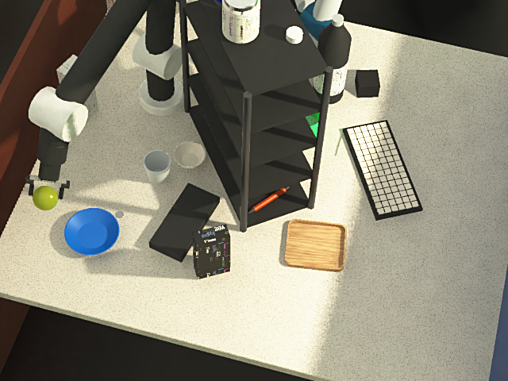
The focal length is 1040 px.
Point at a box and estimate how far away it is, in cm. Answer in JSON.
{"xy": [211, 251], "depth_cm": 252.9}
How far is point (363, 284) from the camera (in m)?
2.636
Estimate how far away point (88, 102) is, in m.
2.837
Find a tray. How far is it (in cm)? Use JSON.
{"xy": [316, 245], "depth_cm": 269.0}
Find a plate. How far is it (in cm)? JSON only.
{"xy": [91, 231], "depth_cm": 269.5}
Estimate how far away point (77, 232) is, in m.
2.691
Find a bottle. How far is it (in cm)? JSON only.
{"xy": [334, 56], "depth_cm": 276.7}
